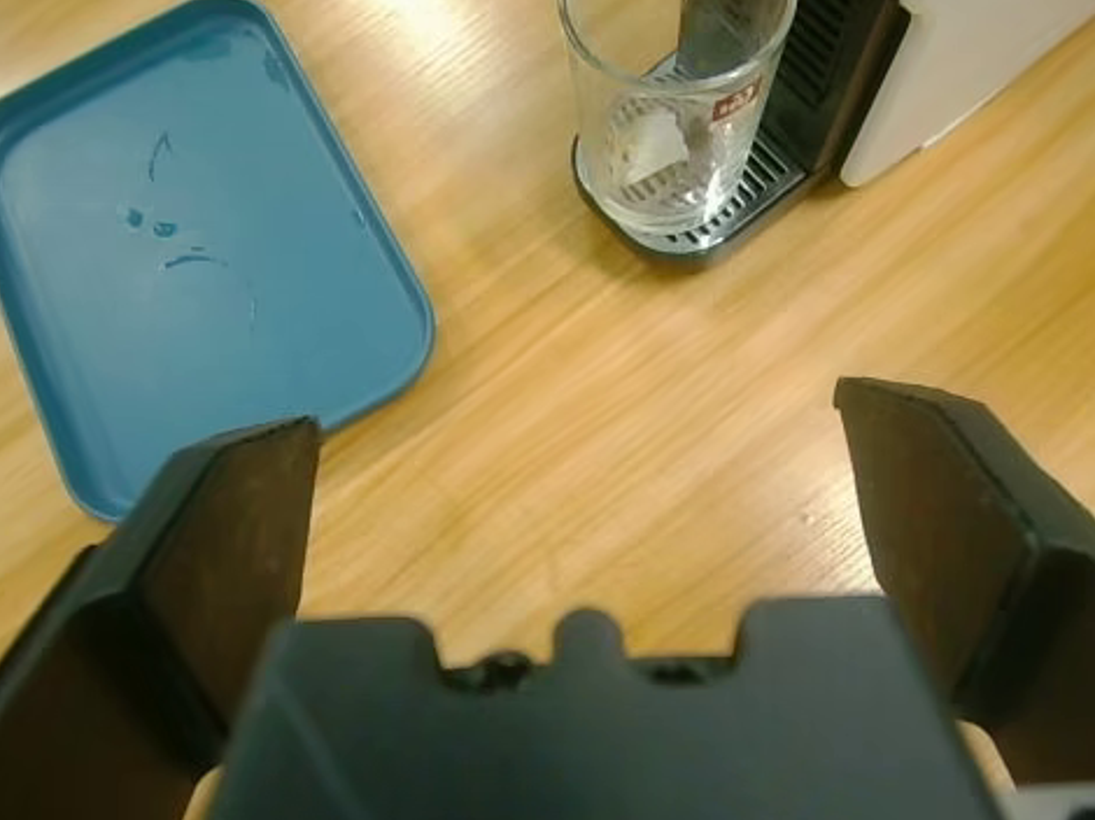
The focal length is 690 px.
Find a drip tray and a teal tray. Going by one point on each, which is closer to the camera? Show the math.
Drip tray: pixel (732, 215), depth ≈ 28.4 cm
Teal tray: pixel (187, 241), depth ≈ 32.2 cm
Compare the depths: 28.4 < 32.2
Answer: drip tray
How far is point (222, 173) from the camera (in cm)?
32.9
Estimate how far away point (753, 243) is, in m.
0.308
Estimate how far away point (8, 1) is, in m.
0.362
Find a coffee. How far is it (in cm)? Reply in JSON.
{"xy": [662, 171], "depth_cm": 24.7}
